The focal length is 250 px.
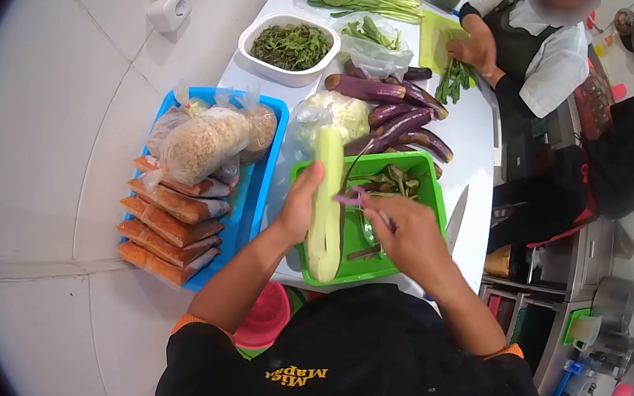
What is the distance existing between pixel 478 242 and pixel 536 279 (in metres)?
0.984

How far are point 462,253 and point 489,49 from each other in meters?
0.530

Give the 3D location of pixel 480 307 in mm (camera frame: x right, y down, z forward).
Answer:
(220, 156, 266)

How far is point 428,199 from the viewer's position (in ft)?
1.595

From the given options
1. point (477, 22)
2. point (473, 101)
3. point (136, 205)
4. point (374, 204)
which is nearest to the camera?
point (374, 204)

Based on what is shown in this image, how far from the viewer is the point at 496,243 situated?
122.1cm

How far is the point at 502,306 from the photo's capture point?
1.104m

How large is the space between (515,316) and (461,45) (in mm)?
1347

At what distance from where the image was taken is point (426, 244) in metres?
0.271

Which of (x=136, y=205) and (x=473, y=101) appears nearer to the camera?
(x=136, y=205)

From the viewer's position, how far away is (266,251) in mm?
360

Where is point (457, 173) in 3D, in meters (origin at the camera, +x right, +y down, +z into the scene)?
(0.375, -0.066, 0.593)

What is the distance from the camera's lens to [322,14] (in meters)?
0.658

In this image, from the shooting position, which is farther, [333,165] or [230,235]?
[230,235]

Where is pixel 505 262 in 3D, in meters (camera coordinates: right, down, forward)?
(1.103, 0.399, 1.136)

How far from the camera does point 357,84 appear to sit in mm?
544

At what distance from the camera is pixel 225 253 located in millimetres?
542

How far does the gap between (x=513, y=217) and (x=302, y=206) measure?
131.6 centimetres

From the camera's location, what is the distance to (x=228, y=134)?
37.9cm

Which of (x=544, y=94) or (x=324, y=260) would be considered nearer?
(x=324, y=260)

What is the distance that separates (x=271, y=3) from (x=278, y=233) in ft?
2.698

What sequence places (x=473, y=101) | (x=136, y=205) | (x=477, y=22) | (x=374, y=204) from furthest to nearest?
1. (x=473, y=101)
2. (x=477, y=22)
3. (x=136, y=205)
4. (x=374, y=204)

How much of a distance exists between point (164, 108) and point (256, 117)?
0.814 ft
